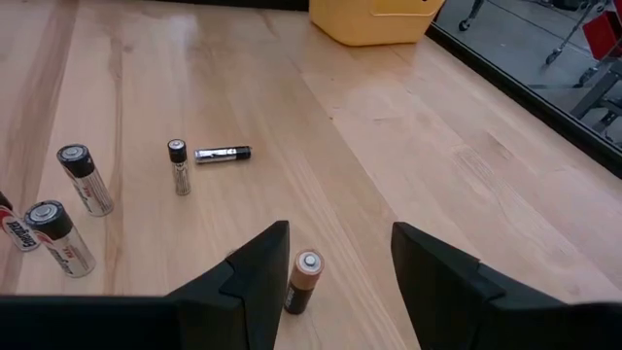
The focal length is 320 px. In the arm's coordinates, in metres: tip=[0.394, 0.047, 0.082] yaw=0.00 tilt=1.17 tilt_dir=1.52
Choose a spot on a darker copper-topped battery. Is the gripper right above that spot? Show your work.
Darker copper-topped battery: pixel (303, 282)
Spot straight below the gripper: (310, 332)
Offset right in the image ≈ -0.008 m
Offset up in the image ≈ 0.008 m
Image right, in the arm's axes = (cos(yaw), sin(yaw)) = (cos(0.00), sin(0.00)) = (1.000, 0.000)
Image up, in the arm's axes = (-sin(yaw), cos(yaw)) = (0.000, 1.000)
Move = offset right · image right + offset up · image up = -0.008 · (1.000, 0.000) + 0.008 · (0.000, 1.000) = (-0.008, 0.008) m
New position = tip + move = (0.394, 0.047) + (-0.008, 0.008) = (0.386, 0.055) m
Distance to move = √((-0.008)² + 0.008²) = 0.011 m
Lined up (within 0.02 m)? 0.011 < 0.02, so yes
